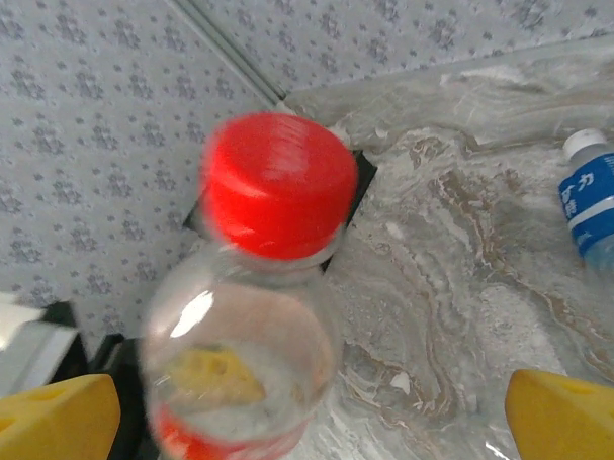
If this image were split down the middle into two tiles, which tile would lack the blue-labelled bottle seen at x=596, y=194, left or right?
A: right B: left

B

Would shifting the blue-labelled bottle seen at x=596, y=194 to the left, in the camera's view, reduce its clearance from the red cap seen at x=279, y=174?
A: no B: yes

B

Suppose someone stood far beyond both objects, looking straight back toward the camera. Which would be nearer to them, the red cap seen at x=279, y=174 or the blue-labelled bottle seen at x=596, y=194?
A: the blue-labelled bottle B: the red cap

A

